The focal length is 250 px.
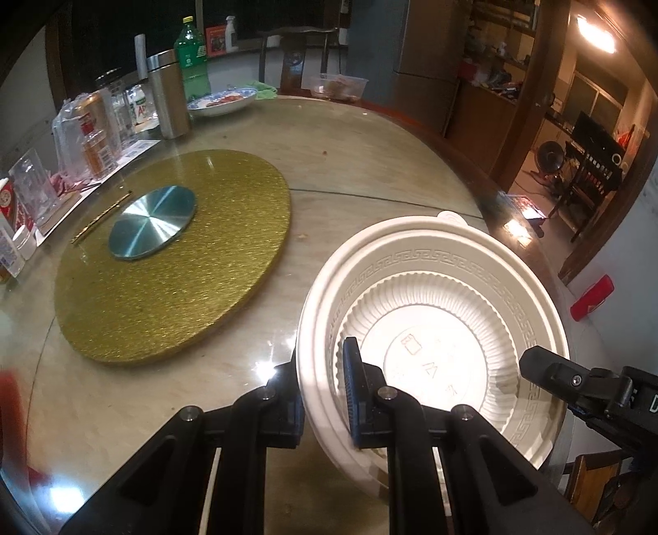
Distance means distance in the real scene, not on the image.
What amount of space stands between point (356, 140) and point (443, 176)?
0.545 feet

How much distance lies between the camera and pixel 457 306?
14.4 centimetres

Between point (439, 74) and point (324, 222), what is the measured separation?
61.12 inches

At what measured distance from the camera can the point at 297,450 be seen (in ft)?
0.476

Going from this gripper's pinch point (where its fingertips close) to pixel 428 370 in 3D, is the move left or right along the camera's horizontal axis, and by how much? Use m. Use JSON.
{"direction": "right", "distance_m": 0.057}

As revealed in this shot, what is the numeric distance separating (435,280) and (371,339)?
0.054 meters

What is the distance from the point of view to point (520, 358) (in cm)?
10.2

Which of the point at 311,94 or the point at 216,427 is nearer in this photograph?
the point at 216,427

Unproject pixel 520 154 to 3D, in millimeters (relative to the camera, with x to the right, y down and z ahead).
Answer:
(1490, -947, 1336)

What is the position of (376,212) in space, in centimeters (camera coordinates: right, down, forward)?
(6.0, -7.7, 28.6)

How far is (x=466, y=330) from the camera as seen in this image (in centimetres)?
14.1

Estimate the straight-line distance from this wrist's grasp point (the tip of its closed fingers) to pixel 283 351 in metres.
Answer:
0.069

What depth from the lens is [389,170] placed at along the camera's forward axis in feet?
1.144

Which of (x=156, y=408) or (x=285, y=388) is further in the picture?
(x=156, y=408)

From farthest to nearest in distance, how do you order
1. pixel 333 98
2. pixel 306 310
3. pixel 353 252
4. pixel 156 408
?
pixel 333 98 > pixel 156 408 > pixel 353 252 > pixel 306 310

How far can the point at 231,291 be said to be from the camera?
19.2 centimetres

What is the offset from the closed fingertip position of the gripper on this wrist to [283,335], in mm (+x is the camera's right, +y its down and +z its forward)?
(-34, 10, 65)

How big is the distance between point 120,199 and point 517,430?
0.456 metres

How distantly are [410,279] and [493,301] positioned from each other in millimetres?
58

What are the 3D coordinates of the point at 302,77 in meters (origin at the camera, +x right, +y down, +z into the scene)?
(-0.124, -1.062, 1.022)

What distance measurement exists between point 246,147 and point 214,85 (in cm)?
125.9

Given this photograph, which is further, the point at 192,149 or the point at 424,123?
the point at 424,123

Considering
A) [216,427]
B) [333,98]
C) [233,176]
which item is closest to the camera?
[216,427]

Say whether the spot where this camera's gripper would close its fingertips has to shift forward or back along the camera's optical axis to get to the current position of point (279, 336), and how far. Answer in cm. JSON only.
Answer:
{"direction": "forward", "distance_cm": 6.4}

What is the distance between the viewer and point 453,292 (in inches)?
5.71

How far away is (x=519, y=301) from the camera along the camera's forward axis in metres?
0.119

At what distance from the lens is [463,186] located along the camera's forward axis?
13.73 inches
